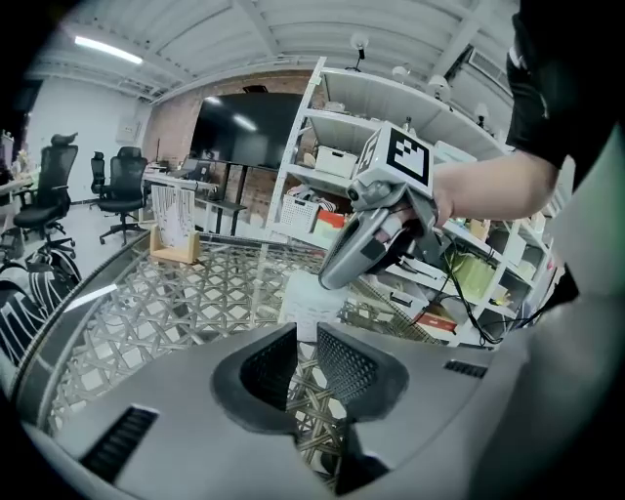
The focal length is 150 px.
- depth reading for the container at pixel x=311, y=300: 16.1 cm
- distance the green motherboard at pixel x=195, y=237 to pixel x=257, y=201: Not visible
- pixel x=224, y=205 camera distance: 120.6 cm
